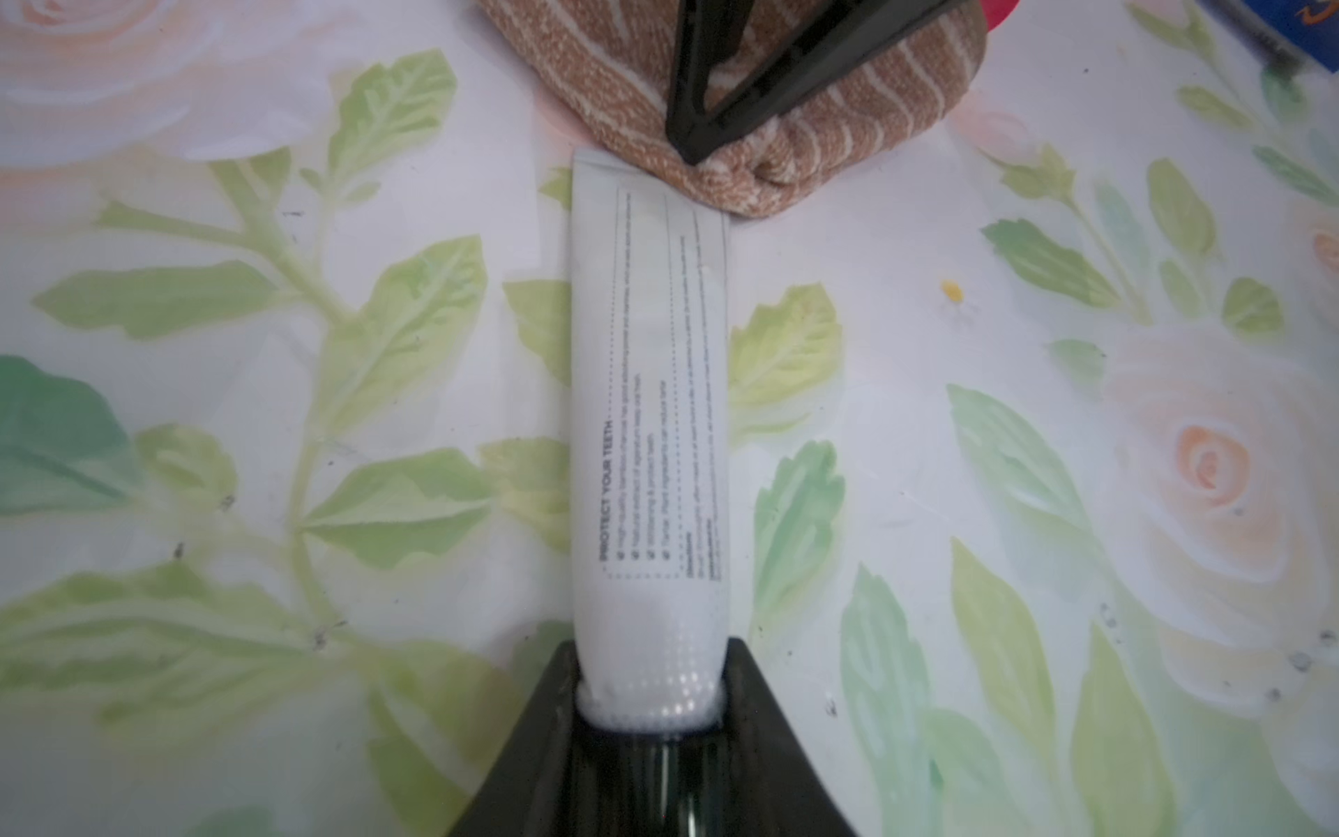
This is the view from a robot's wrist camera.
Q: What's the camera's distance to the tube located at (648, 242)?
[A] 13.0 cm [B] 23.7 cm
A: [A] 13.0 cm
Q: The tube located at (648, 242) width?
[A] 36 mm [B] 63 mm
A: [A] 36 mm
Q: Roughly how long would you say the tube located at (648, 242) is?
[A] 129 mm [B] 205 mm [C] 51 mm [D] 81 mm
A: [A] 129 mm
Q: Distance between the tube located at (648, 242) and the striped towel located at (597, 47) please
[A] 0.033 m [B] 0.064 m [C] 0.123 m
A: [B] 0.064 m
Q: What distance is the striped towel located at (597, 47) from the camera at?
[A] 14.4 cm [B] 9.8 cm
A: [A] 14.4 cm
